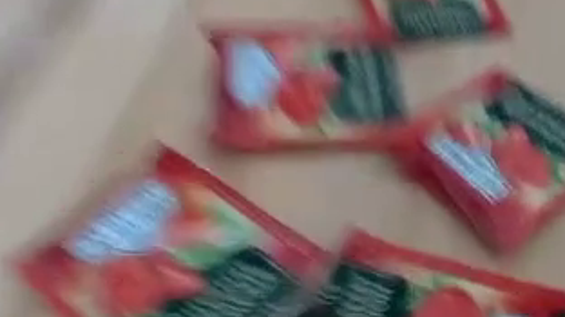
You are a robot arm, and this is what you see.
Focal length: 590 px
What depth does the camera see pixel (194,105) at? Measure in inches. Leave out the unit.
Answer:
9.5
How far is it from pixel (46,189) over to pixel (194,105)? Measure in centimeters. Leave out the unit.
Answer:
6.1
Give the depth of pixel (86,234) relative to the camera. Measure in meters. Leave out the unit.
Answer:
0.193
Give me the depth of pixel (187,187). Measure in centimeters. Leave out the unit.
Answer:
20.1
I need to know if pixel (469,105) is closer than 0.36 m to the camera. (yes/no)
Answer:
yes
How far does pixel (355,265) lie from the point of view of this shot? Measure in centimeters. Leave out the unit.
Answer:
18.2
